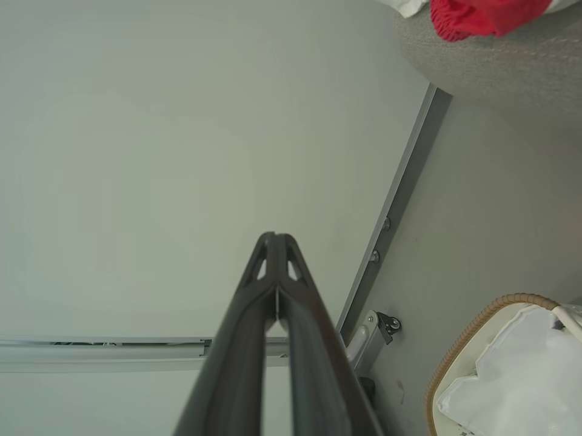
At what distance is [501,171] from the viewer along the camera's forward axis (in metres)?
0.548

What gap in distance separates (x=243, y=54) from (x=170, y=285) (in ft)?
1.881

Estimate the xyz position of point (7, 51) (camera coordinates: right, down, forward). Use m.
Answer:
(-0.478, -0.284, 0.442)

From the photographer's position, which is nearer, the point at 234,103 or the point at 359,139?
the point at 234,103

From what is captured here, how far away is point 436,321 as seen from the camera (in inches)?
26.28

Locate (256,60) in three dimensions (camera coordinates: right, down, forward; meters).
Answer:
(-0.063, -0.293, 0.542)

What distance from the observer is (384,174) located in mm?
717

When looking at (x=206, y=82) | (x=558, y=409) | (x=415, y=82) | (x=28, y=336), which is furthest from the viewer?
(x=28, y=336)

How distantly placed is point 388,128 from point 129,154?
550mm

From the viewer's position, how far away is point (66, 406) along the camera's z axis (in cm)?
61.7

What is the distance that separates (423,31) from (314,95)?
0.344m

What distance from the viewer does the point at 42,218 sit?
23.22 inches

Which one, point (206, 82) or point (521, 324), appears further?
point (206, 82)

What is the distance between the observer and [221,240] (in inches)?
28.27

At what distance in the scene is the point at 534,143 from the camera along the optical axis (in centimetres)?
49.6

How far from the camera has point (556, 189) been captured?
0.458 m

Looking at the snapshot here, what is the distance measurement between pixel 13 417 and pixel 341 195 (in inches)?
35.06

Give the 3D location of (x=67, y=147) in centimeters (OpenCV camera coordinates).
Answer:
(-43.5, -13.8, 53.7)

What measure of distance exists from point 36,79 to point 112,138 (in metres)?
0.155

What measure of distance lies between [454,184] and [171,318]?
30.84 inches

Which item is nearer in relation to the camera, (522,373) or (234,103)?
(522,373)

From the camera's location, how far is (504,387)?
16.94 inches

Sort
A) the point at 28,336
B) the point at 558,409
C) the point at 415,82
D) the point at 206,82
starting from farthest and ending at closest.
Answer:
1. the point at 28,336
2. the point at 415,82
3. the point at 206,82
4. the point at 558,409
